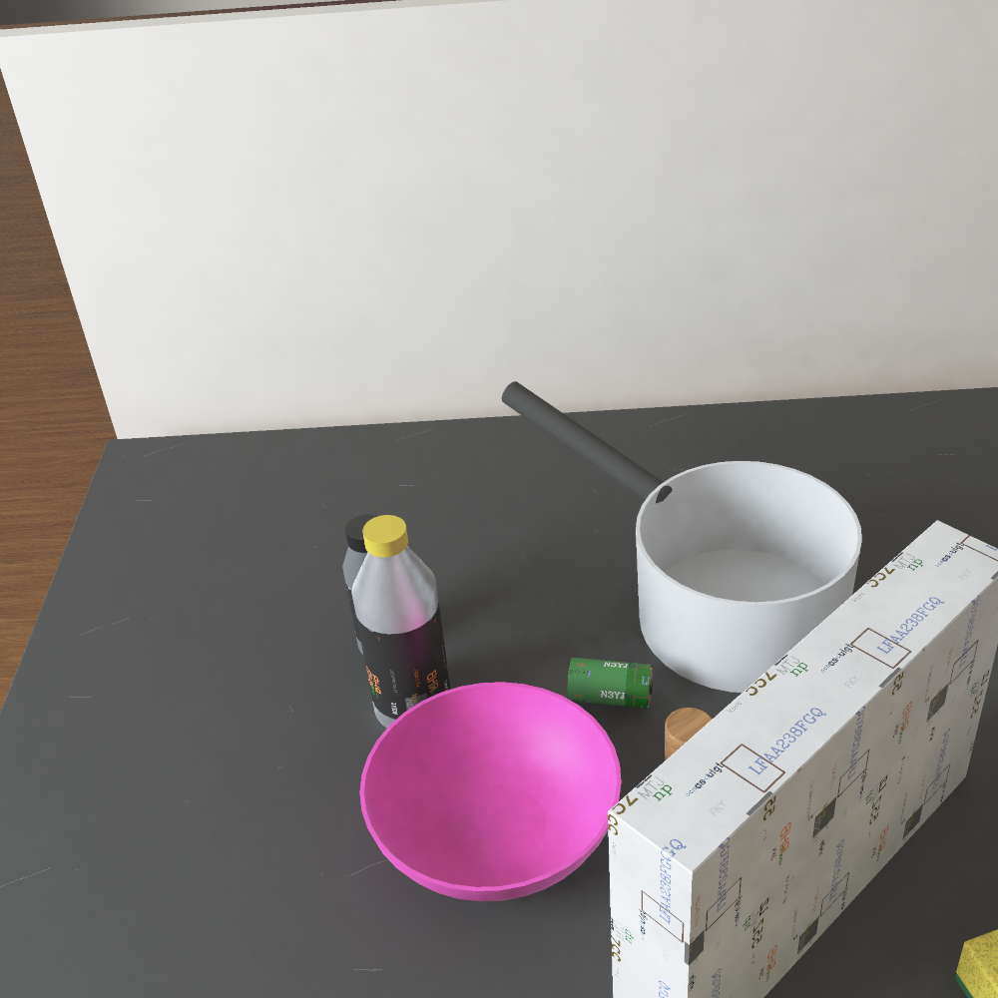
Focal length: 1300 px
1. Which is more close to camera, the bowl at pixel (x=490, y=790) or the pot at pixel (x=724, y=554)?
bowl
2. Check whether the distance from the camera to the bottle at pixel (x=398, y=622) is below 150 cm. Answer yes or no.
yes
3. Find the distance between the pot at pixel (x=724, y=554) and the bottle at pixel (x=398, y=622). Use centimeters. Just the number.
33.2
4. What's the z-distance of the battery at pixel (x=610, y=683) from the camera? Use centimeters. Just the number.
96.7
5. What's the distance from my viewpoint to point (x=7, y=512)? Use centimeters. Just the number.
261.5
